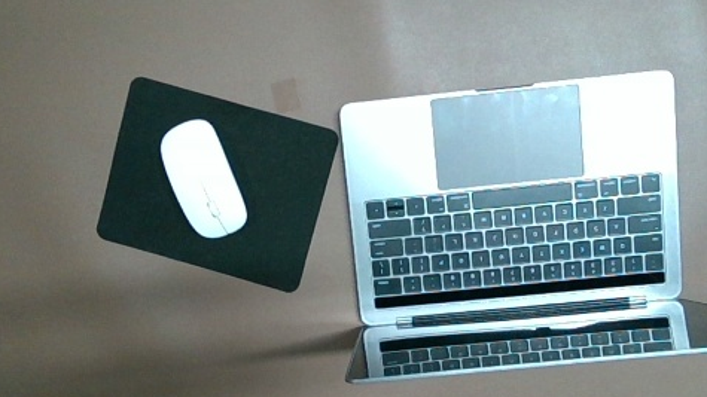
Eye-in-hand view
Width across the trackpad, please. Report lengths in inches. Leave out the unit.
3.2

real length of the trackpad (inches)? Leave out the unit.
5.2

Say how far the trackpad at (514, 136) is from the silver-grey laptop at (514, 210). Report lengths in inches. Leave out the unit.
2.7

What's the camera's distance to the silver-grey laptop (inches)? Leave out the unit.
21.0

